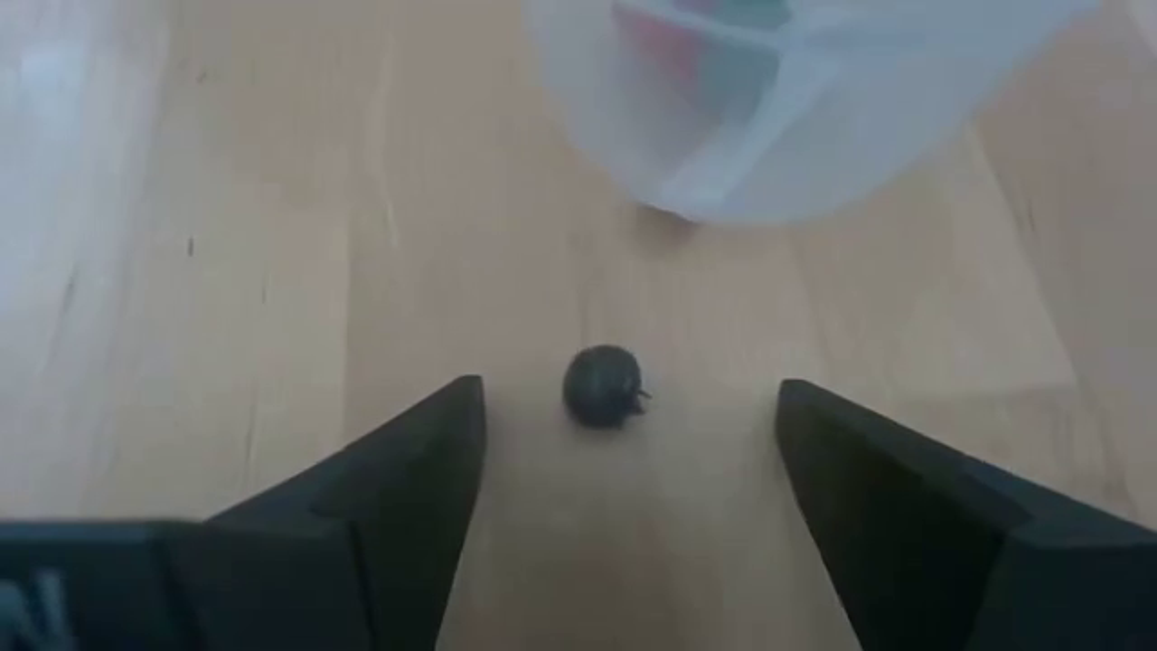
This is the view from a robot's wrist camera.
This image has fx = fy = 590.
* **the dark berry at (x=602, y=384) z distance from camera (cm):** 11
